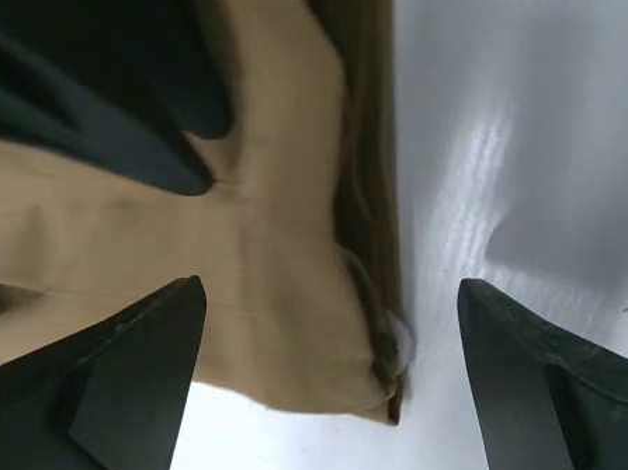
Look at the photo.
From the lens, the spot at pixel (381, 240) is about 162 millimetres away.
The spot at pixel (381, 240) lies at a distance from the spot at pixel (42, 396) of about 104 millimetres.
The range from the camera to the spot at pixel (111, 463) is 98 millimetres.
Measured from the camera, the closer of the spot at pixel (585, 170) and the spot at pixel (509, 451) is the spot at pixel (509, 451).
